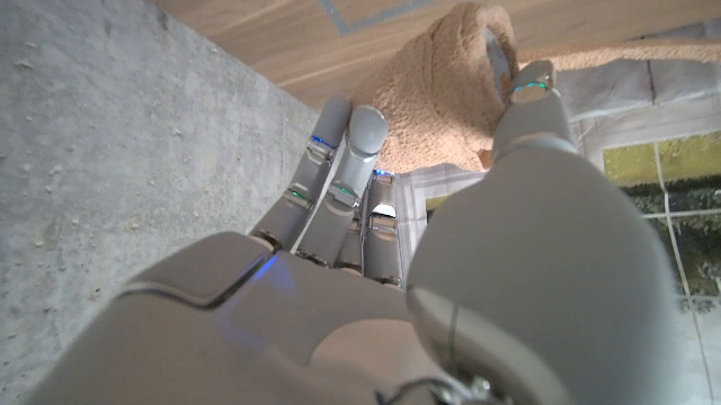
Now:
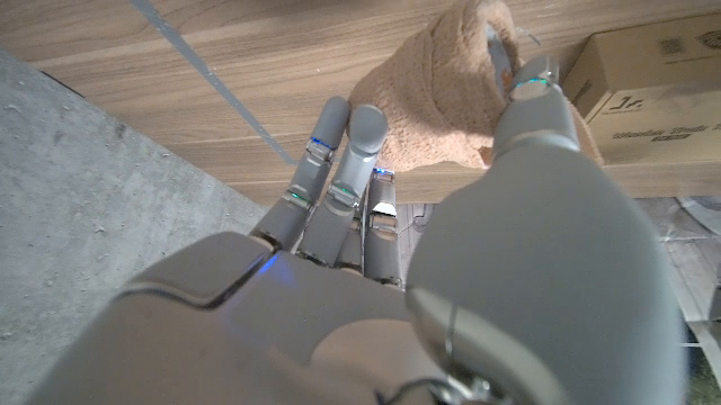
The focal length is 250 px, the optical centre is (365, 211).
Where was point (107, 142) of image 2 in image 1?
[155, 34]
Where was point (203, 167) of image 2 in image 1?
[252, 63]
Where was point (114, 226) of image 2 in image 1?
[188, 129]
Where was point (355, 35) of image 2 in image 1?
out of view
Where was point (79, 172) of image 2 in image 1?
[140, 70]
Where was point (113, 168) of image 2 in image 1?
[169, 65]
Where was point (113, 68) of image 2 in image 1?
out of view
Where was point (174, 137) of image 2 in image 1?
[216, 21]
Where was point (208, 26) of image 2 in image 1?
out of view
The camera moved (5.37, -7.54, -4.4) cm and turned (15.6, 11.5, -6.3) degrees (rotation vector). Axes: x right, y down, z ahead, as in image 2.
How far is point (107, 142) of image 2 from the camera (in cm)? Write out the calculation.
Same point in image 1: (155, 34)
Lens distortion: small, but non-square pixels can throw off triangulation
Estimated depth ≈ 40.0 cm
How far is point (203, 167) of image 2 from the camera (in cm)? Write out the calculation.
Same point in image 1: (252, 63)
Lens distortion: small, but non-square pixels can throw off triangulation
Estimated depth ≈ 55.2 cm
